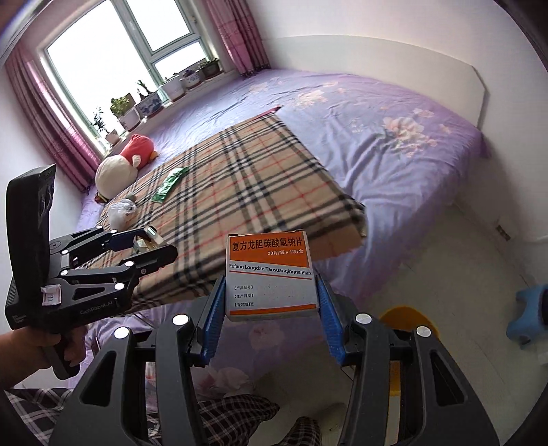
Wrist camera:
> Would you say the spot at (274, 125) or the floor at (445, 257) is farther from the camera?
the floor at (445, 257)
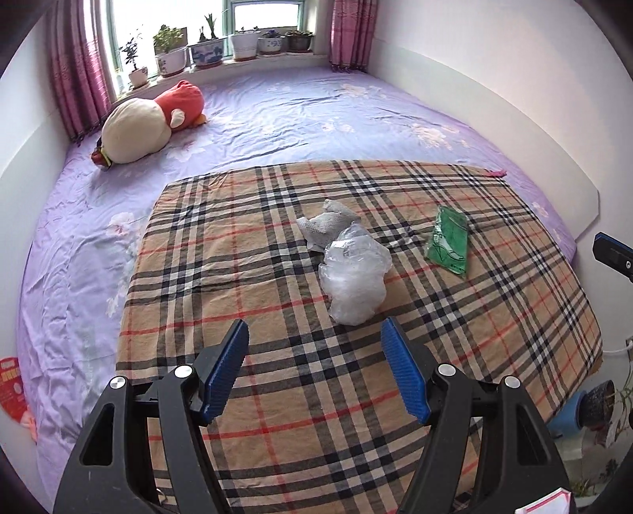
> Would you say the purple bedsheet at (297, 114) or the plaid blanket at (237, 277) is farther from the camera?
the purple bedsheet
